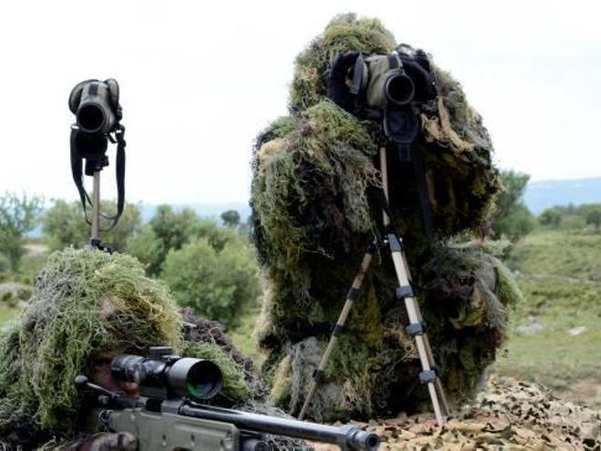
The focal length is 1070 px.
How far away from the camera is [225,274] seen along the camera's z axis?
17.0m

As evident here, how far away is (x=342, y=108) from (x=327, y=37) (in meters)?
0.84

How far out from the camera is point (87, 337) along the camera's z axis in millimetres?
4666

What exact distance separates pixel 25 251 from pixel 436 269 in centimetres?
2858

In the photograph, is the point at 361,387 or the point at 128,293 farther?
the point at 361,387

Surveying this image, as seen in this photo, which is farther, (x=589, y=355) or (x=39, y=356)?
(x=589, y=355)

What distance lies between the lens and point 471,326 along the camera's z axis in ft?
27.5

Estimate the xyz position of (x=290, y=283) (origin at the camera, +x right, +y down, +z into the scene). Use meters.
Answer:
(-0.08, 0.46, 8.51)

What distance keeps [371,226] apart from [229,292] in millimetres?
9075

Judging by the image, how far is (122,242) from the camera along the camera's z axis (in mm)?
22336

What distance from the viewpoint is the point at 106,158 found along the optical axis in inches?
284

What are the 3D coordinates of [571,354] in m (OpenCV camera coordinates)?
(4.08, 1.95, 16.20)

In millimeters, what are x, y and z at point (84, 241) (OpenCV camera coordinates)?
(-4584, 347, 22667)

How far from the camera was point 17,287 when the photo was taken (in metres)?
25.8

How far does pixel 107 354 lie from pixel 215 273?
12193mm

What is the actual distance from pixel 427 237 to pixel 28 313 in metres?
4.02

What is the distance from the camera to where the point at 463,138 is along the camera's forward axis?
818cm

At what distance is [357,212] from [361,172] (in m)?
0.29

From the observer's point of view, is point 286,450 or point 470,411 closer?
point 286,450

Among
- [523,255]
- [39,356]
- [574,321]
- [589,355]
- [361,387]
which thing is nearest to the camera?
[39,356]

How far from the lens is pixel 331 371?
825 cm

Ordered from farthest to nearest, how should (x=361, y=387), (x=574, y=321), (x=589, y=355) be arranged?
(x=574, y=321) > (x=589, y=355) > (x=361, y=387)

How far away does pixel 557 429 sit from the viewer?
858cm
